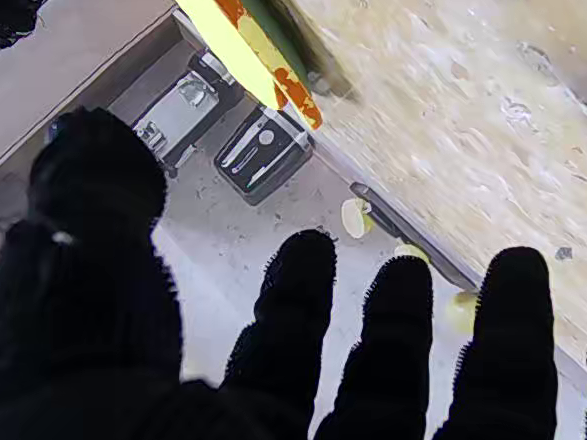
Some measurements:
1. Estimate, in the real 3D scene, the distance from pixel (194, 287) to pixel (168, 258). Round it. Say it as you would aloud.
Five centimetres
2. How far is pixel (281, 2) located from pixel (119, 186)? Round it. Say it as you would aloud.
Thirty centimetres
3. depth from camera for pixel (400, 112)
Round it. Say it as you would aloud.
Thirty-three centimetres
4. the camera and pixel (281, 2) more than 17 centimetres apart?
Yes
